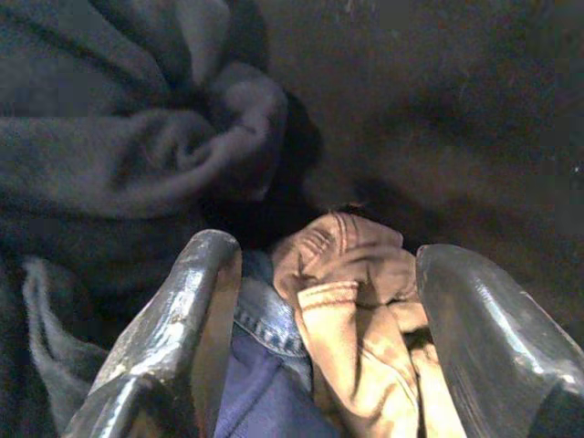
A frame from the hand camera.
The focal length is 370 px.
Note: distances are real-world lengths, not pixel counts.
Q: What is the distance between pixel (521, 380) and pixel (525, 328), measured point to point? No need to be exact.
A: Around 9 mm, point to point.
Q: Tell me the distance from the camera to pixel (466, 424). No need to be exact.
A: Approximately 76 mm.
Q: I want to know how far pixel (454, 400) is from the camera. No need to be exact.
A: I'd say 83 mm.
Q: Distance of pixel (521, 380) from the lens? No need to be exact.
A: It's 58 mm away.
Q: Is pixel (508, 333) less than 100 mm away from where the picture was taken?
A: Yes
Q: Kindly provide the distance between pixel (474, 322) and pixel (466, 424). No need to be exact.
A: Somewhere around 23 mm.
